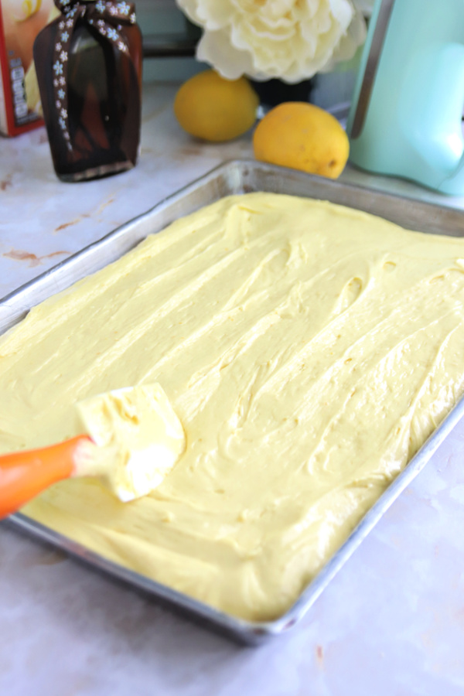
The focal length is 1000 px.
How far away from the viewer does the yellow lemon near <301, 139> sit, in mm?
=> 805 millimetres
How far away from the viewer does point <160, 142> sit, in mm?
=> 931 millimetres
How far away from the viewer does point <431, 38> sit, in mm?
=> 783 millimetres
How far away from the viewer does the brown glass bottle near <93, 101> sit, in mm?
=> 804 millimetres
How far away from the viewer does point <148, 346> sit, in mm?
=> 661 millimetres
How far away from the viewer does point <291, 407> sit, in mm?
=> 616 millimetres
